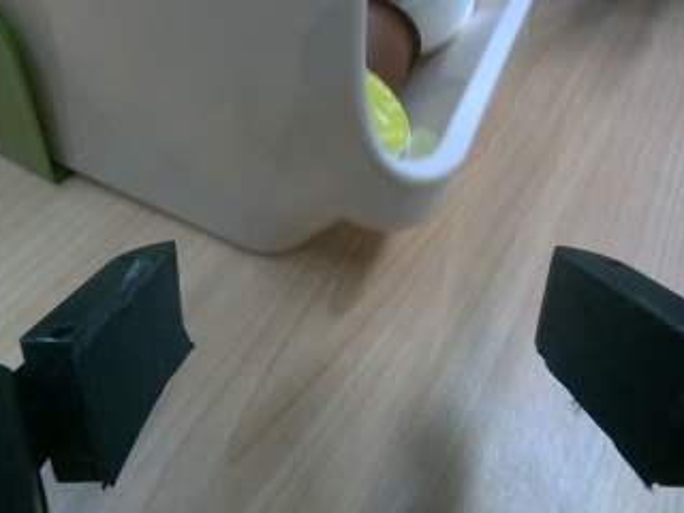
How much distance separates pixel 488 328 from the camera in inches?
5.50

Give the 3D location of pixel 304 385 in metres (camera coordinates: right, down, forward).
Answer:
(-0.010, 0.035, 0.127)

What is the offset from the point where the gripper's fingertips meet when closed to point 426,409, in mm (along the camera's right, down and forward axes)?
(19, 33, 12)

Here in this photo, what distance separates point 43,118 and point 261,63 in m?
0.094

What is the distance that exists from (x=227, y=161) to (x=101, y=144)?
1.96 inches

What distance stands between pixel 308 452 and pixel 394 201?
67mm

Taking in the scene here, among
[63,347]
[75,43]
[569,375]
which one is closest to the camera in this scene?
[63,347]

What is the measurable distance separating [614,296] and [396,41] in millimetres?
110

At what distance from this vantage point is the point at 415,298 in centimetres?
14.4

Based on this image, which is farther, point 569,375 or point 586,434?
point 586,434

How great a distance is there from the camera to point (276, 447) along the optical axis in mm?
118

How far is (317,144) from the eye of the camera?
0.319 ft

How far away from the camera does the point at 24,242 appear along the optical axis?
0.492 ft

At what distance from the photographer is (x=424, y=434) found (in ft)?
0.399

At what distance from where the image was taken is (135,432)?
0.077 m

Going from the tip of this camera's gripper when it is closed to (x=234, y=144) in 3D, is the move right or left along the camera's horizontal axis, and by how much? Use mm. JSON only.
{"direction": "left", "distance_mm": 30}

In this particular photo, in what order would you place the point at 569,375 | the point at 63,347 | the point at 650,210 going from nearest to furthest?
1. the point at 63,347
2. the point at 569,375
3. the point at 650,210

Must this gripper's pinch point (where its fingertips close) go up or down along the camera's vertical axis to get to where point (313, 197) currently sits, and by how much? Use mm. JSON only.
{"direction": "up", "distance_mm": 22}

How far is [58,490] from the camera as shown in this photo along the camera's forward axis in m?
0.094

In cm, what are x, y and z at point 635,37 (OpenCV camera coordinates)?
(14.2, -10.6, 23.0)

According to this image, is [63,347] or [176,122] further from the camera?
[176,122]

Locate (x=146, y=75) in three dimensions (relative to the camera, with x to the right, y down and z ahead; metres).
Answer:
(-0.046, -0.042, 0.105)

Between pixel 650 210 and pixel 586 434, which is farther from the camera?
pixel 650 210

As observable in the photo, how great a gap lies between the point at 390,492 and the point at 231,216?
0.086 meters

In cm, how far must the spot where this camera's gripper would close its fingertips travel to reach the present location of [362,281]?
3.3

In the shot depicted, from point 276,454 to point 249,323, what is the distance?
0.038 metres

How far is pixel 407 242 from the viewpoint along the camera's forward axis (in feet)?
0.512
